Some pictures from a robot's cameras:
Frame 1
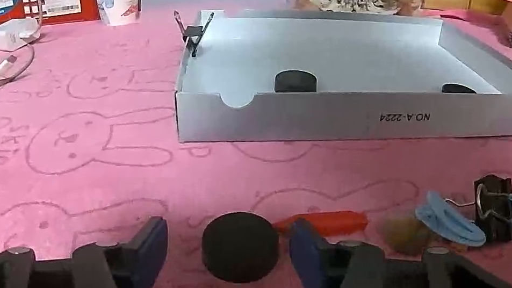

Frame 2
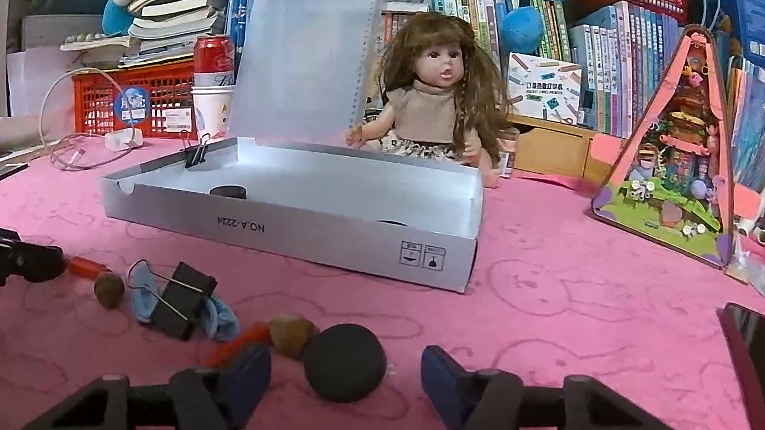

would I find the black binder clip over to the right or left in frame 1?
right
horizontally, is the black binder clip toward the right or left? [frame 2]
left
